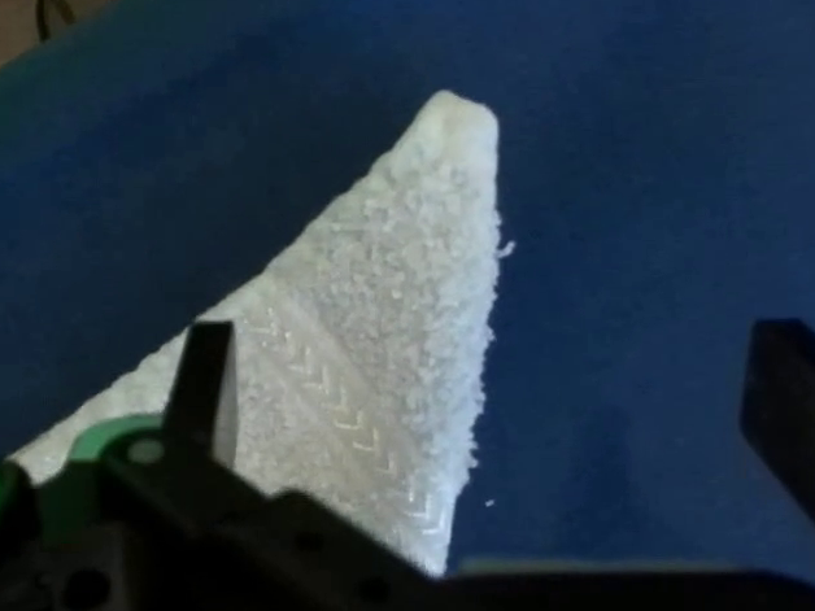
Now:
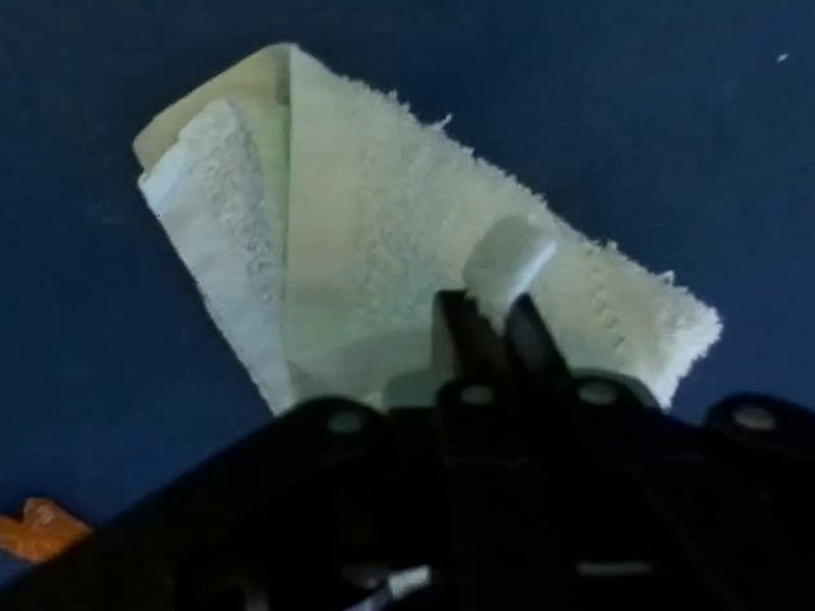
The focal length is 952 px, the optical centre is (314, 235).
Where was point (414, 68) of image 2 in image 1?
hidden
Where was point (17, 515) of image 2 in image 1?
out of view
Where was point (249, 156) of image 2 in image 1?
out of view
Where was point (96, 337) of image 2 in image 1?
out of view
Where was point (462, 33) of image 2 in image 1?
hidden
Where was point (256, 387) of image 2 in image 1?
out of view
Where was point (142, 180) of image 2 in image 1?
out of view
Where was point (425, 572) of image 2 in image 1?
on the gripper
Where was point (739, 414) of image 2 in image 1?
on the gripper
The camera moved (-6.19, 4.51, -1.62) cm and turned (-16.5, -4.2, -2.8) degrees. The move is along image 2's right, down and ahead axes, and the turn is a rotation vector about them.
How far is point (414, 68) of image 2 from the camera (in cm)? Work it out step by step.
Match in image 1: hidden, so can't triangulate
Depth by eye ≈ 25.1 cm
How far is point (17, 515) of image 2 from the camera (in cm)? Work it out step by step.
Match in image 1: out of view, so can't triangulate
Depth by eye ≈ 31.5 cm
